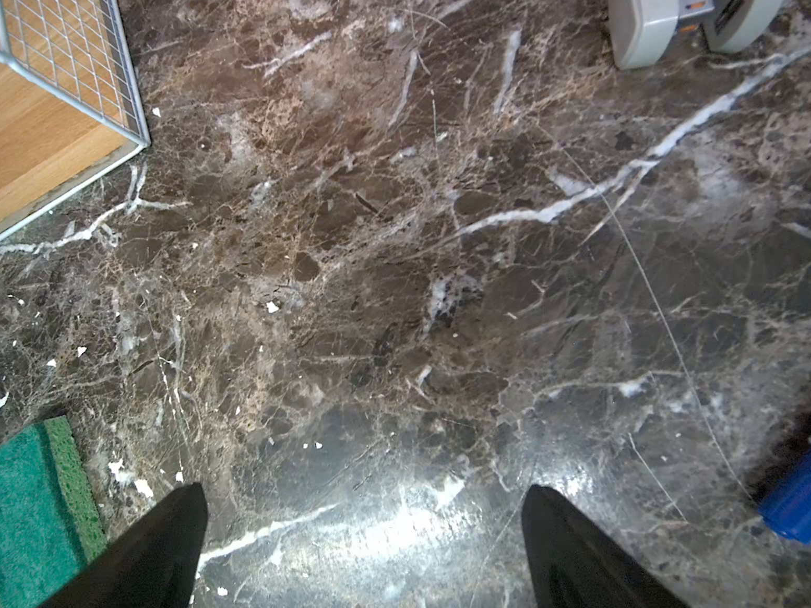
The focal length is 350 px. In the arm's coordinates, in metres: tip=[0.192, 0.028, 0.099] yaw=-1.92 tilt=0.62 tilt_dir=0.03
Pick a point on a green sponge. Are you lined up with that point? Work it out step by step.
Green sponge: at (26, 508)
Spot straight below the gripper: (408, 426)
Offset right in the image ≈ -0.243 m
Offset up in the image ≈ -0.059 m
Image right, in the arm's axes = (cos(yaw), sin(yaw)) = (cos(-1.92), sin(-1.92)) = (-0.342, -0.940)
Image up, in the arm's axes = (-sin(yaw), cos(yaw)) = (0.940, -0.342)
Move = offset right · image right + offset up · image up = -0.243 · (-0.342, -0.940) + (-0.059) · (0.940, -0.342) = (0.028, 0.249) m
Target = tip + move = (0.192, 0.028) + (0.028, 0.249) = (0.220, 0.277) m
Distance to move = √(0.028² + 0.249²) = 0.251 m
Lined up (within 0.02 m)? 0.251 ≥ 0.02, so no
